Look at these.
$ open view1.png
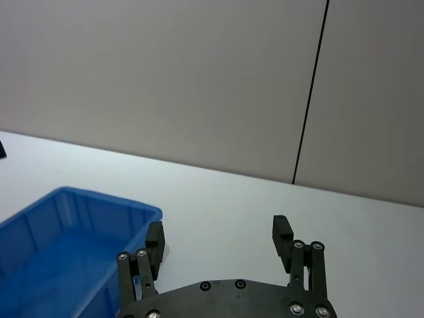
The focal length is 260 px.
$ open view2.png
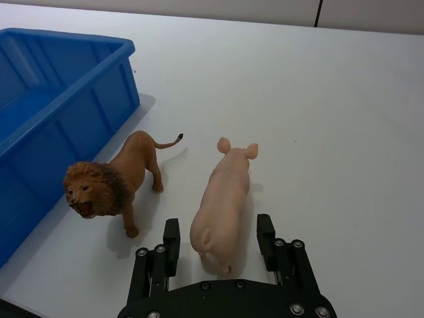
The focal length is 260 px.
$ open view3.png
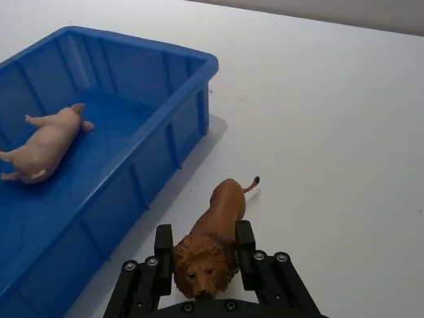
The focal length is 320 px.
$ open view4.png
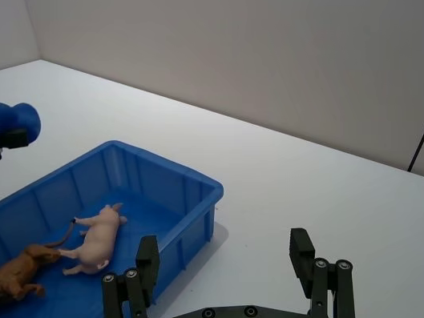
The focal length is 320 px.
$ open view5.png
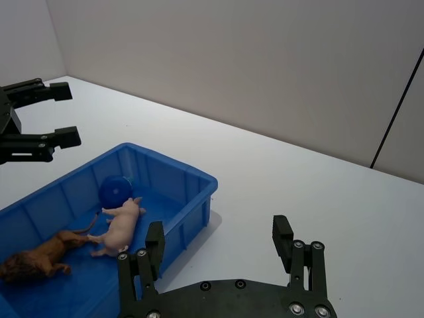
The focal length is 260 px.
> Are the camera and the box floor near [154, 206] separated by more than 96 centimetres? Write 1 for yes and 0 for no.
0
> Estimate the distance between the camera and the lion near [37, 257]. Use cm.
Somewhere near 28.0 centimetres.
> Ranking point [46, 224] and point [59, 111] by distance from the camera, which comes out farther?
Point [59, 111] is deeper.
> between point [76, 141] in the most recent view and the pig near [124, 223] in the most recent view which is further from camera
I'd go with the pig near [124, 223] in the most recent view.
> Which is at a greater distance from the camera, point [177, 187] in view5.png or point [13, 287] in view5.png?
The farther one is point [177, 187] in view5.png.
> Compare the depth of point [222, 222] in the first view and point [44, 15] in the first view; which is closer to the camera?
It looks like point [222, 222] in the first view is nearer.
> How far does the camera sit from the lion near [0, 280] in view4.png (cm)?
27.9 centimetres, roughly.
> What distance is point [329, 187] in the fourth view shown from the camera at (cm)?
About 45.0 centimetres from the camera.
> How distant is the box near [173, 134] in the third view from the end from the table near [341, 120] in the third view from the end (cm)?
I'd say 17.1 centimetres.
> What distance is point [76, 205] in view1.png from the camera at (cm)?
That's 39.5 centimetres.
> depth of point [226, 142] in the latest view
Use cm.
Maybe 55.2 centimetres.
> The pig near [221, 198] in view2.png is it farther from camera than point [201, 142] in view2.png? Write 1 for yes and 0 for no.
0
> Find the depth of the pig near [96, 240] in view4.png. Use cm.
It's about 32.9 centimetres away.
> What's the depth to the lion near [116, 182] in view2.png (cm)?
Close to 15.8 centimetres.
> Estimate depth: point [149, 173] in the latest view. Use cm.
Point [149, 173] in the latest view sits about 40.6 centimetres away.
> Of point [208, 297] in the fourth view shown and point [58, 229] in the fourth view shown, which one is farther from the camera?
Point [58, 229] in the fourth view shown, by depth.
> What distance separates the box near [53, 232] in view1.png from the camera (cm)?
It's about 38.8 centimetres away.
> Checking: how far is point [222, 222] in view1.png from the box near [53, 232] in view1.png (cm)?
I get 26.3 centimetres.
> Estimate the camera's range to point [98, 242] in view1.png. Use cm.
Point [98, 242] in view1.png sits about 38.9 centimetres away.
